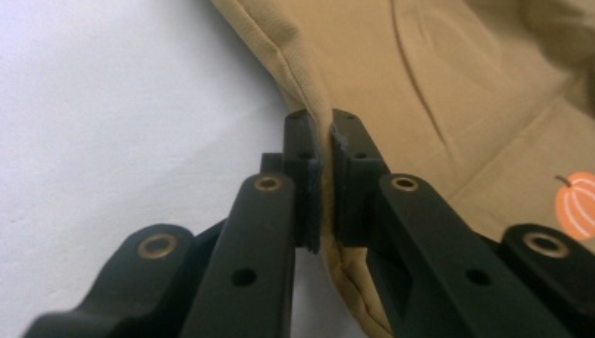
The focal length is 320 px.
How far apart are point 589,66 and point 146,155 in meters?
0.195

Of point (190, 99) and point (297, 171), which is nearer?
point (297, 171)

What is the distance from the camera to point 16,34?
0.107m

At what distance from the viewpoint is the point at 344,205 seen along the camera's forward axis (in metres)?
0.087

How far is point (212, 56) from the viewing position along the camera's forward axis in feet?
0.391

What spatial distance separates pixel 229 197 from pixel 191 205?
0.012m

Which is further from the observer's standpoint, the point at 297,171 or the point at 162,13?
the point at 162,13

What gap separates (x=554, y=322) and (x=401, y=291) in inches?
1.20

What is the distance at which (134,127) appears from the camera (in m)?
0.105

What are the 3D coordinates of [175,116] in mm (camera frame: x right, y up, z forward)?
(-42, 18, 109)

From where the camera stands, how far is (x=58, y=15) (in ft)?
0.368

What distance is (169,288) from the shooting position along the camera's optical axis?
54mm

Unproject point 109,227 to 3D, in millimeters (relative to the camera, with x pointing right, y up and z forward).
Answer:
(-56, -17, 94)

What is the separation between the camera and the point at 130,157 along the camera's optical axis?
10.1 centimetres

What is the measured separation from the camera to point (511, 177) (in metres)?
0.117

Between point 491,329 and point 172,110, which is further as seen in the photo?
point 172,110

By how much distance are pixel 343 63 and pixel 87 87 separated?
0.299 feet
